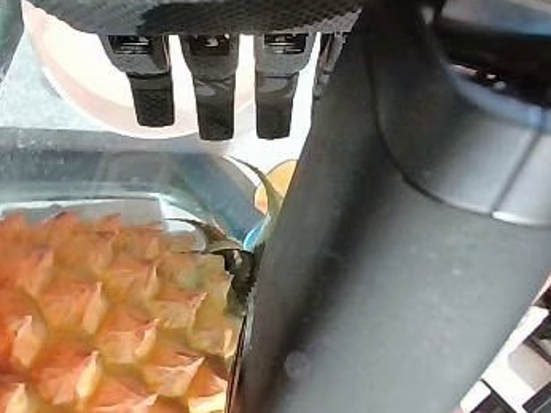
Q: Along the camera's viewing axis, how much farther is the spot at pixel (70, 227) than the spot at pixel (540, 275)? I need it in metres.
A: Approximately 0.078 metres.
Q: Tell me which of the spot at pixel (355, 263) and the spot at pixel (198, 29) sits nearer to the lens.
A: the spot at pixel (355, 263)
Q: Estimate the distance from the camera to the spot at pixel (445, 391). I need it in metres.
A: Somewhere near 0.073 metres.
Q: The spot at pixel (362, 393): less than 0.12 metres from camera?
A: Yes.
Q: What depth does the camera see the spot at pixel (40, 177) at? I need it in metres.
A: Roughly 0.343 metres from the viewpoint.
